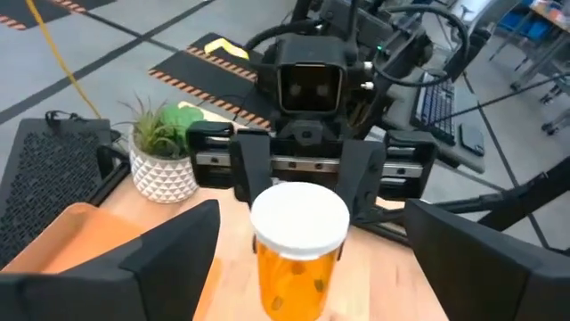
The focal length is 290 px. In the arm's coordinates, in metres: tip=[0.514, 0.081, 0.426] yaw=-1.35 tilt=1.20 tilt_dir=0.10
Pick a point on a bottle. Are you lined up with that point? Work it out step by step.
Bottle: at (298, 245)
Spot straight below the gripper: (302, 232)
Error right in the picture: about -0.002 m
Error up in the picture: about -0.007 m
Picture right, in the arm's axes = (cos(yaw), sin(yaw)) = (cos(-1.35), sin(-1.35)) = (0.219, -0.976)
Picture up, in the arm's axes = (-sin(yaw), cos(yaw)) = (0.976, 0.219)
Move = error right * picture right + error up * picture up = -0.002 * (0.219, -0.976) + (-0.007) * (0.976, 0.219) = (-0.007, 0.000) m
New position = tip + move = (0.514, 0.081) + (-0.007, 0.000) = (0.507, 0.081) m
Length of the move = sqrt((-0.007)^2 + 0.000^2) = 0.007 m
Lined up (within 0.02 m)? 0.007 < 0.02, so yes
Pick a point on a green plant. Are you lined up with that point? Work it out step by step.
Green plant: at (164, 160)
Spot straight below the gripper: (302, 232)
Error right in the picture: about -0.135 m
Error up in the picture: about 0.280 m
Picture right, in the arm's axes = (cos(yaw), sin(yaw)) = (cos(-1.35), sin(-1.35)) = (0.219, -0.976)
Picture up, in the arm's axes = (-sin(yaw), cos(yaw)) = (0.976, 0.219)
Move = error right * picture right + error up * picture up = -0.135 * (0.219, -0.976) + 0.280 * (0.976, 0.219) = (0.244, 0.193) m
New position = tip + move = (0.514, 0.081) + (0.244, 0.193) = (0.758, 0.274) m
Length of the move = sqrt(0.244^2 + 0.193^2) = 0.311 m
Lined up (within 0.02 m)? 0.311 >= 0.02, so no
